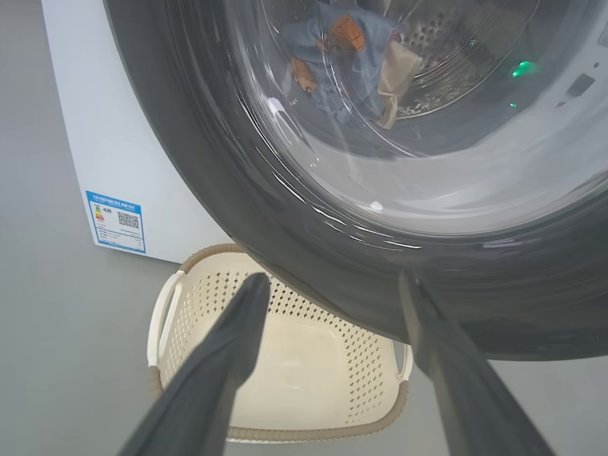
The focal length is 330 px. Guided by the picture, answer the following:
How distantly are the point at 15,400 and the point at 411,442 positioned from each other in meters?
0.484

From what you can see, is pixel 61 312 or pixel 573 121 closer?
pixel 573 121

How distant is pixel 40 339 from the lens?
42.5 cm

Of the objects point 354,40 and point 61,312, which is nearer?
point 354,40

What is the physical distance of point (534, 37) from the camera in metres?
0.275

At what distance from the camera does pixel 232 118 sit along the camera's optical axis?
296mm

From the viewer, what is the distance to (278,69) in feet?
1.081

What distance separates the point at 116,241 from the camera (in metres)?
0.492

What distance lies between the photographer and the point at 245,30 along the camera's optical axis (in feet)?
0.909

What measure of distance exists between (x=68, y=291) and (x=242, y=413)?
0.284m

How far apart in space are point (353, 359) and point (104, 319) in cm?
34.7

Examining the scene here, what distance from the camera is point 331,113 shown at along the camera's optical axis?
0.357 m

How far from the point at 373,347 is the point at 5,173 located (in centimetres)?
63.1

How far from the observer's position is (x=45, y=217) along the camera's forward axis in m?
0.525

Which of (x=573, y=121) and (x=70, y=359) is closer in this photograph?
(x=573, y=121)

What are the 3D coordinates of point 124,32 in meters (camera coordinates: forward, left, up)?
(0.252, 0.134, 0.147)

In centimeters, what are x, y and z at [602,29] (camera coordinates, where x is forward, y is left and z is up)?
(24.5, -26.3, 17.7)

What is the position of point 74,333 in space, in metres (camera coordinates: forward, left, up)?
(0.439, 0.286, -0.133)

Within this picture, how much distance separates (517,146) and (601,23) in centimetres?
13.2

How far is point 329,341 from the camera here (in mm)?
527

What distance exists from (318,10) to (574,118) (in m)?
0.289
